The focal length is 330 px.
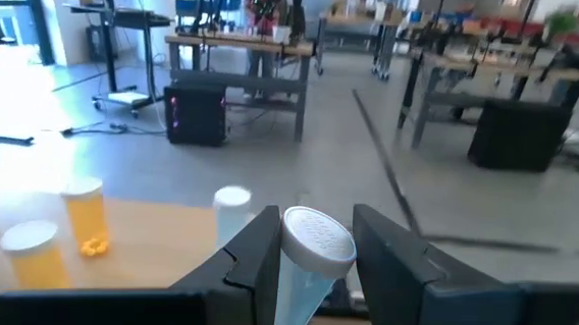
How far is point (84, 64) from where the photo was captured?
461.4 centimetres

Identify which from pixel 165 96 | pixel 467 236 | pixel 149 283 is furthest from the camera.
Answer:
pixel 165 96

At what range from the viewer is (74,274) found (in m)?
0.245

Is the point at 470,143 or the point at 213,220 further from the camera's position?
the point at 470,143

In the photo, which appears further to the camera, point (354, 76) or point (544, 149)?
point (354, 76)

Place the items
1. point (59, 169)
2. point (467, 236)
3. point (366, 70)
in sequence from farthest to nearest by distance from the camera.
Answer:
point (366, 70) > point (59, 169) > point (467, 236)

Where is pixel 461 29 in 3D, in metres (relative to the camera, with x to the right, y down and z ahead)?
(1.657, -1.289, 3.168)

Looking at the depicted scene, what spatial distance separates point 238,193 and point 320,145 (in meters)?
2.850

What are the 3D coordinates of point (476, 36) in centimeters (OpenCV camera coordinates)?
(180.4, -122.0, 316.7)

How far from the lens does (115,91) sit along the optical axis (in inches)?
137.90

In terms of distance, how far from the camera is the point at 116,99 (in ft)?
10.528

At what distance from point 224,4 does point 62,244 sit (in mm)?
3576

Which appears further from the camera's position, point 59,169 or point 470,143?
point 470,143

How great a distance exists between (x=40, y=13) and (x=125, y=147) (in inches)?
112.77

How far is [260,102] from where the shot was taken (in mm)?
3155

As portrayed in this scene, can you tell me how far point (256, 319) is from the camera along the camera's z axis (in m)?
0.063

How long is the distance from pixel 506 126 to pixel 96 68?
496.0cm

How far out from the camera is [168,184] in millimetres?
2226

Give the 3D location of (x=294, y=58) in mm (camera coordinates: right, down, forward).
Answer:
(44, -1005, 3190)

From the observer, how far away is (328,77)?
5354mm

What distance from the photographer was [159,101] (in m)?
3.452

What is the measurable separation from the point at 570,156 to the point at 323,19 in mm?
3659

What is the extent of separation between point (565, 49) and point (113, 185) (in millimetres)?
3982
